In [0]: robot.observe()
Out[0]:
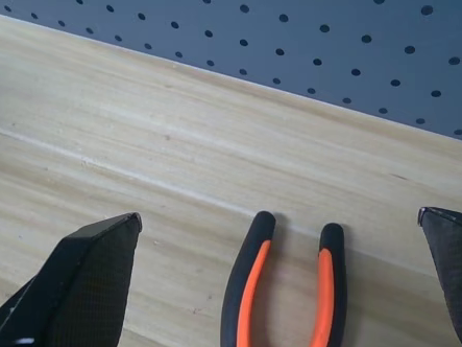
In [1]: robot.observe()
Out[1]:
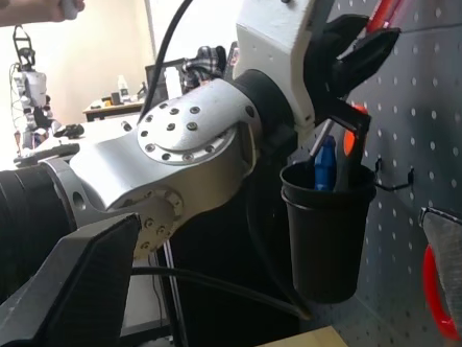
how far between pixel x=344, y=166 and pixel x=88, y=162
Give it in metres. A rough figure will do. 0.21
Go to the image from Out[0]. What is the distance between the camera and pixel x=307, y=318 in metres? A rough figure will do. 0.20
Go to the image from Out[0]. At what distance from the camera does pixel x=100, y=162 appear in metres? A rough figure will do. 0.25
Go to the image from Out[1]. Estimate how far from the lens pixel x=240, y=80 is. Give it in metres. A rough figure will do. 0.25
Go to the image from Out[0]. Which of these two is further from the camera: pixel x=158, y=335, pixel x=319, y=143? pixel x=319, y=143
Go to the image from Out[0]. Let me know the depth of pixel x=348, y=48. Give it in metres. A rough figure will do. 0.24
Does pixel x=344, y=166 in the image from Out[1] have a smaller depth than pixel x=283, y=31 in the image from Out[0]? No.
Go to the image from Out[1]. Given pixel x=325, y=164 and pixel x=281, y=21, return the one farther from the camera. pixel x=325, y=164
